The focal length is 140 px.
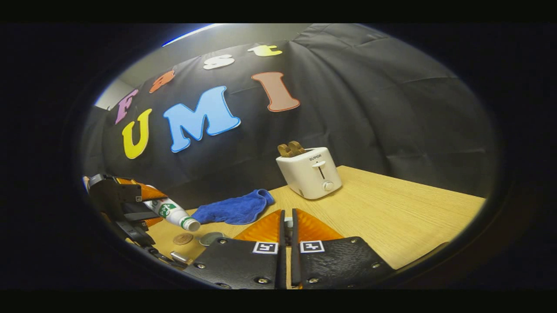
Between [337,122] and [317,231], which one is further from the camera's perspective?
[337,122]

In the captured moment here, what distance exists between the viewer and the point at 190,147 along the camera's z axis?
559 mm

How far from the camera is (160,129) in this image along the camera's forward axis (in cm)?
53.8

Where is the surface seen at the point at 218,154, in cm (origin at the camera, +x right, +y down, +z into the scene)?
(-23.7, -8.0, 56.9)

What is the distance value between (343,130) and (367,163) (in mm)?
182

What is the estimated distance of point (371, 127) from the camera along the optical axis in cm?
43.1

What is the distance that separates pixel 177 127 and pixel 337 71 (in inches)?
29.91

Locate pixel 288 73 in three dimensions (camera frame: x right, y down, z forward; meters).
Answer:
(0.062, -0.491, 0.498)

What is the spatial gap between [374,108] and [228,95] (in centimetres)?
57.7

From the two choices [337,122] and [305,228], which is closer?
[305,228]

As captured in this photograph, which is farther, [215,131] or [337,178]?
[215,131]

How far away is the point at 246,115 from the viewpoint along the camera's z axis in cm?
52.6

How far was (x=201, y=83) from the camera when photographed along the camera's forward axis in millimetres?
494

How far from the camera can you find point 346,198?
1.001 ft

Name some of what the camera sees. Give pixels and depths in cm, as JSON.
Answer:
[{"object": "white toaster", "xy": [311, 173], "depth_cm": 31.6}, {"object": "teapot lid", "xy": [286, 222], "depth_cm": 11.5}]

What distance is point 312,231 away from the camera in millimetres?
93

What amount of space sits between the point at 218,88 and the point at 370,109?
0.629 metres

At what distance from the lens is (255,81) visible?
1.630ft
